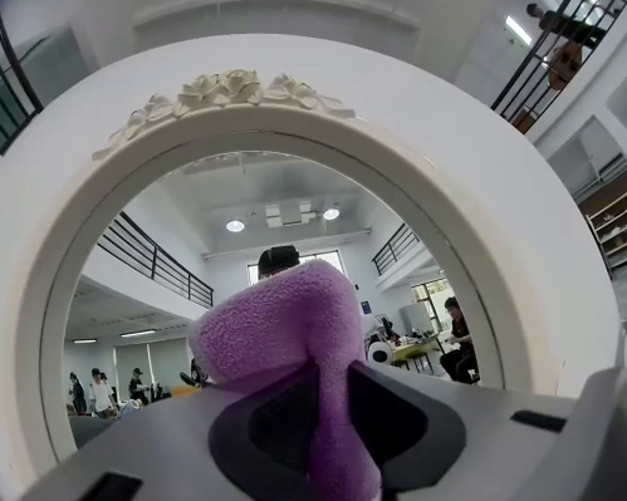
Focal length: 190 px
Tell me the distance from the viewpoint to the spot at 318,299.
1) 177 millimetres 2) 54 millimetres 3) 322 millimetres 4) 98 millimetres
4)
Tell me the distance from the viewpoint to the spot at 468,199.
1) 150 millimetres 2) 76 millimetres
1)
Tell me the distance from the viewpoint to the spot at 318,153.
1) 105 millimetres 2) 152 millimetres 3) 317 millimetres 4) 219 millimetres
4)
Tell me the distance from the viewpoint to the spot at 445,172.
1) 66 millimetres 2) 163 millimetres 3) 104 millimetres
2)
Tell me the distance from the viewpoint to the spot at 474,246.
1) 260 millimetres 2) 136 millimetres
2)
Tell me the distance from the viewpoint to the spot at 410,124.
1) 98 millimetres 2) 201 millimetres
2)
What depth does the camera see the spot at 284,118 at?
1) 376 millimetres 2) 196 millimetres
2)
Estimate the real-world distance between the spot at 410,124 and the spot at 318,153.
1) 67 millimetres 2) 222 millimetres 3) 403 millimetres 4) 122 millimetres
4)
